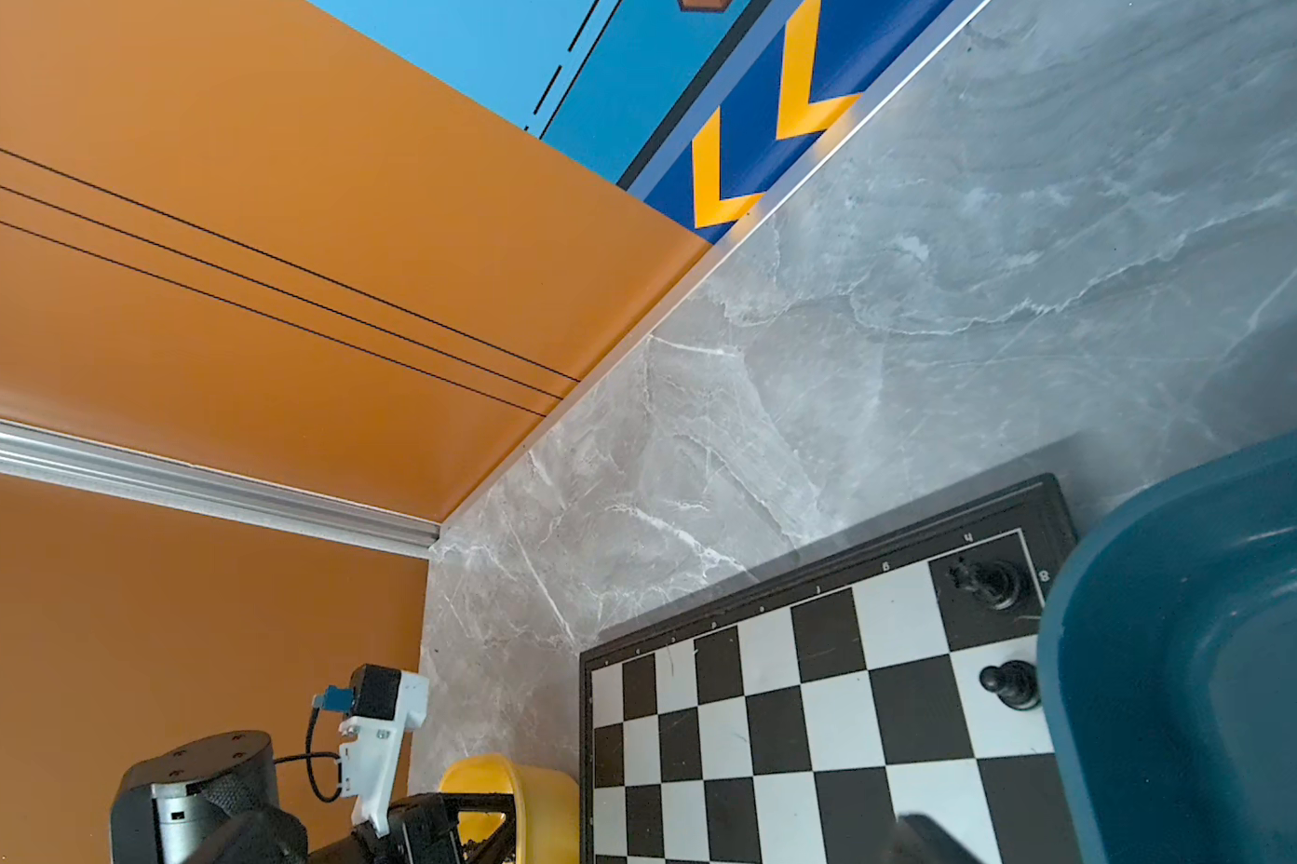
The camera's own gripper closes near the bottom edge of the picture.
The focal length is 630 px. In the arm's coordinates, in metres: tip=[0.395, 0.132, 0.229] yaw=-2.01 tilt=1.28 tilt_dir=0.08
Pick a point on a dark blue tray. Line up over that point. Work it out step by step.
Dark blue tray: at (1263, 643)
Spot straight below the gripper: (1162, 853)
Offset right in the image ≈ 0.046 m
Offset up in the image ≈ 0.048 m
Image right, in the arm's axes = (cos(yaw), sin(yaw)) = (cos(-2.01), sin(-2.01)) = (-0.425, -0.905)
Image up, in the arm's axes = (-sin(yaw), cos(yaw)) = (0.905, -0.425)
Move = offset right · image right + offset up · image up = 0.046 · (-0.425, -0.905) + 0.048 · (0.905, -0.425) = (0.024, -0.062) m
New position = tip + move = (0.395, 0.132) + (0.024, -0.062) = (0.419, 0.070) m
Length of the move = √(0.024² + (-0.062)²) = 0.066 m
Lined up already (within 0.02 m)? 0.066 ≥ 0.02, so no
